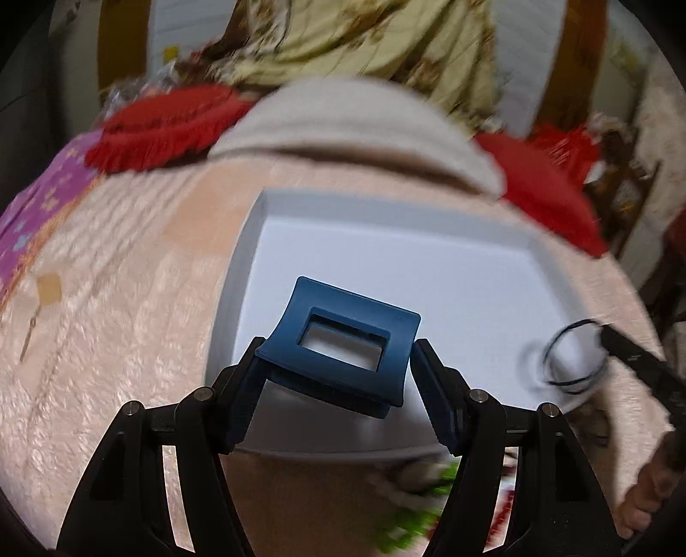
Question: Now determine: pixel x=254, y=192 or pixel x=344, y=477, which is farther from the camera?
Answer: pixel x=254, y=192

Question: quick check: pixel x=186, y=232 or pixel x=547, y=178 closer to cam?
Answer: pixel x=186, y=232

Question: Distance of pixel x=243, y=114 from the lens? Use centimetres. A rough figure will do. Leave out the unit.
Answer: 35

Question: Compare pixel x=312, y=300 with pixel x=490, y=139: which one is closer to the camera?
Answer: pixel x=312, y=300

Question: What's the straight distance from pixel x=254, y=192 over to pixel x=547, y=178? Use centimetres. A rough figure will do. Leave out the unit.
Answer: 52

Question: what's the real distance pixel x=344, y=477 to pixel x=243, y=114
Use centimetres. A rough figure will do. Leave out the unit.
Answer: 47

